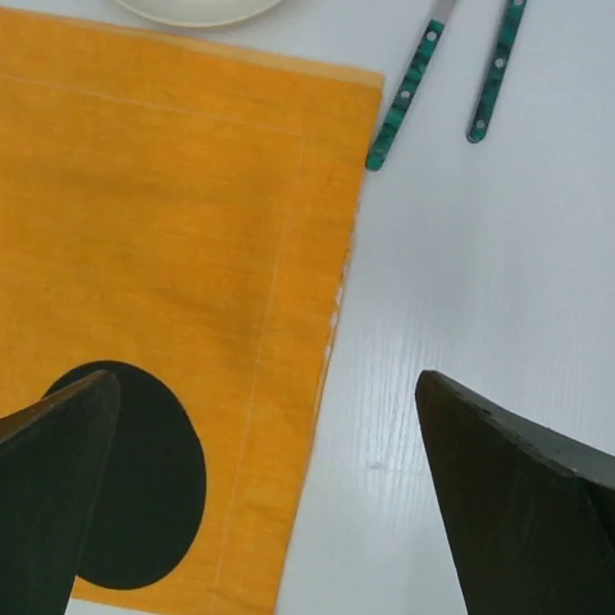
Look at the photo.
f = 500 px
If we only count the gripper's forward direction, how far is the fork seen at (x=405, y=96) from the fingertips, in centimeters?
The fork seen at (x=405, y=96): 27.0 cm.
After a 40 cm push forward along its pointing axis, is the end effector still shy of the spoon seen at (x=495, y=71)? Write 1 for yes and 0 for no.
0
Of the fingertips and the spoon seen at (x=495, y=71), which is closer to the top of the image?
The spoon seen at (x=495, y=71) is nearer the top of the image than the fingertips.
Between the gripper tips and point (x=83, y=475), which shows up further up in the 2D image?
The gripper tips are further up in the 2D image.
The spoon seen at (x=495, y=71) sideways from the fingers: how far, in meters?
Estimate: 0.160 m to the right.
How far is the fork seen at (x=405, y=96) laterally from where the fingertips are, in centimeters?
Just about 9.7 cm to the right.
